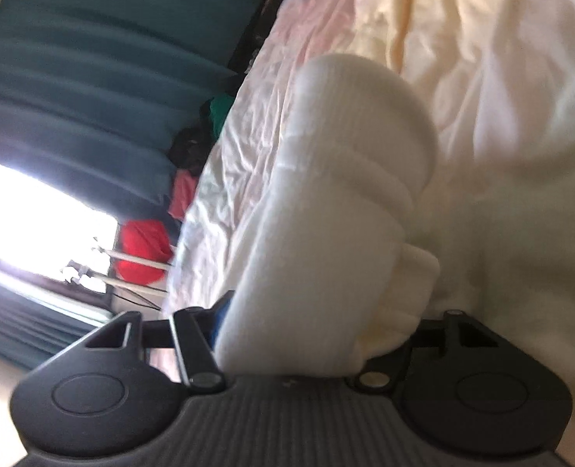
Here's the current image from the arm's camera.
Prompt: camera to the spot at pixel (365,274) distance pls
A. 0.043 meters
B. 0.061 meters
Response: B

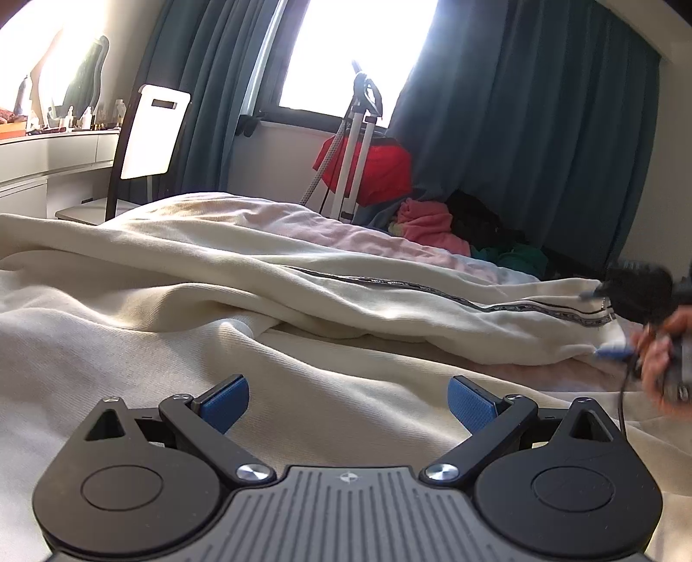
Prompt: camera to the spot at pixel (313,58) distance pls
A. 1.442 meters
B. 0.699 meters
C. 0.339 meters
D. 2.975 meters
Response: A

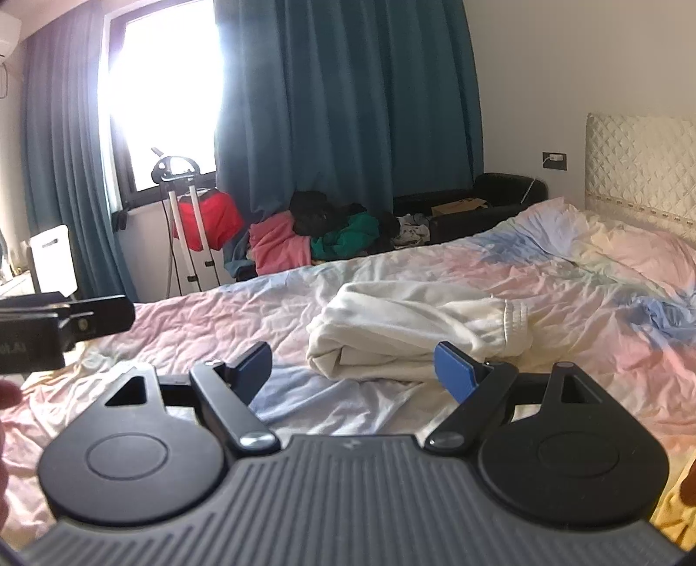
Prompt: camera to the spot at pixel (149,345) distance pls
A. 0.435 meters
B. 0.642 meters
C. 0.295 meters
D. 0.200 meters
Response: B

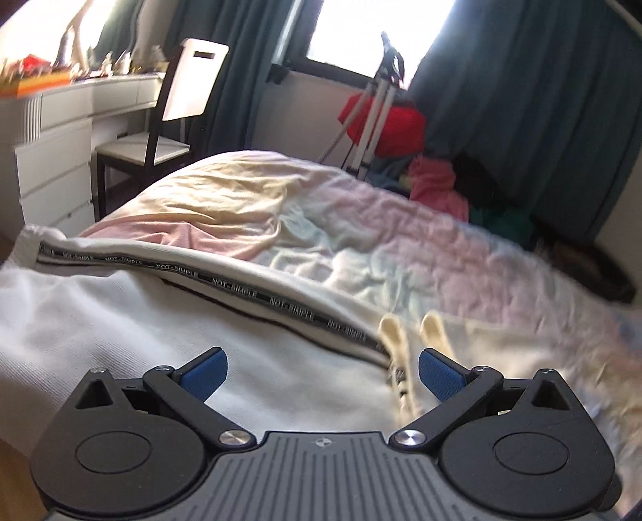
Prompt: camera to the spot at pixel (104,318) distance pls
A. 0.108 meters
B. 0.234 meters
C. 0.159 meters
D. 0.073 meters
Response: C

